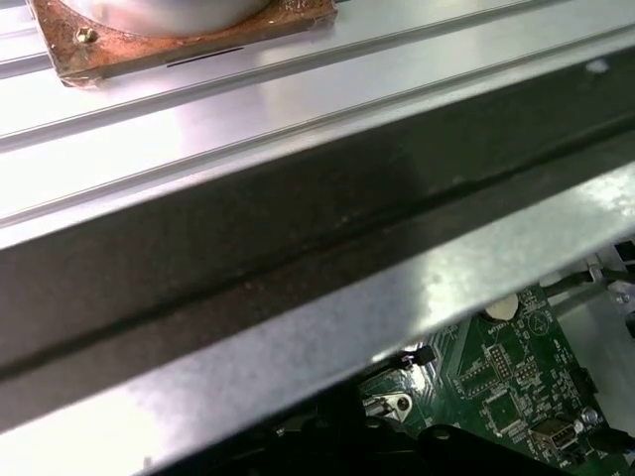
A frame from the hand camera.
### What's the z-distance of point (292, 24) from the camera in cm? A rough figure will do.
approximately 23 cm

### which one is more distant point (188, 165) or point (367, 47)
point (367, 47)

### Along the viewing direction, how far away is point (500, 385) in cm? A rough figure will do.
approximately 19 cm

### Quick one: point (494, 284) or point (502, 430), which is farther out from the camera?
point (502, 430)

### Checking: how far is point (554, 254) from my camera right now in cm? A rough figure will do.
approximately 4 cm

